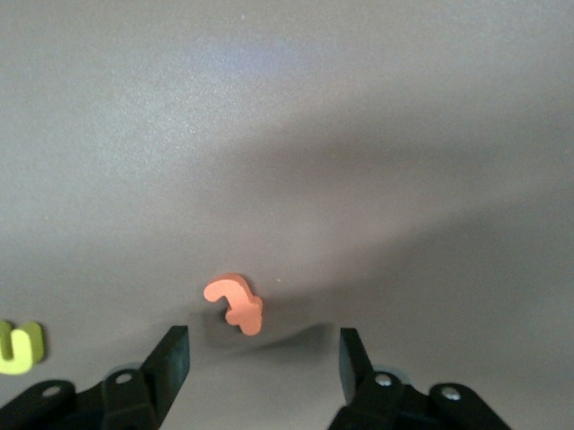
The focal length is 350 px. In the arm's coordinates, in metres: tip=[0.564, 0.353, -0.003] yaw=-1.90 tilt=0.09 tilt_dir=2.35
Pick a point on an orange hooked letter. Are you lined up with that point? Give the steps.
Orange hooked letter: pixel (235, 304)
Spot straight below the gripper: (266, 340)
Offset right in the image ≈ -0.013 m
Offset up in the image ≈ 0.022 m
Image right, in the arm's axes = (cos(yaw), sin(yaw)) = (cos(-1.90), sin(-1.90)) = (-0.323, -0.946)
Image up, in the arm's axes = (-sin(yaw), cos(yaw)) = (0.946, -0.323)
Move = offset right × image right + offset up × image up = -0.013 × (-0.323, -0.946) + 0.022 × (0.946, -0.323) = (0.025, 0.005) m
New position = tip + move = (0.564, 0.353) + (0.025, 0.005) = (0.589, 0.358) m
Length of the move = √(0.025² + 0.005²) = 0.025 m
Lined up (within 0.02 m)? 0.025 ≥ 0.02, so no
